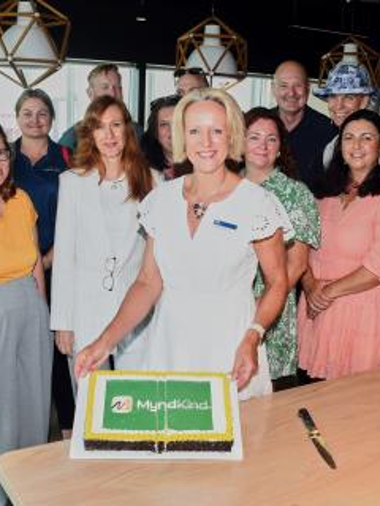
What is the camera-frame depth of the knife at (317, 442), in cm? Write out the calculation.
Edges: (300, 407), (332, 469)
True size parallel to the image plane ≈ 15.5 cm
Size in pixels = √((332 - 300)² + (469 - 407)²) = 70 px
Focal length ≈ 660 px
Distance from the camera = focal length × true size / size in pixels = 660 × 15.5 / 70 = 146.1 cm
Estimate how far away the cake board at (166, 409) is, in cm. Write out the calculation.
Edges: (74, 414), (240, 417)
True size parallel to the image plane ≈ 34.4 cm
Size in pixels = √((240 - 74)² + (417 - 414)²) = 166 px
Distance from the camera = focal length × true size / size in pixels = 660 × 34.4 / 166 = 136.8 cm
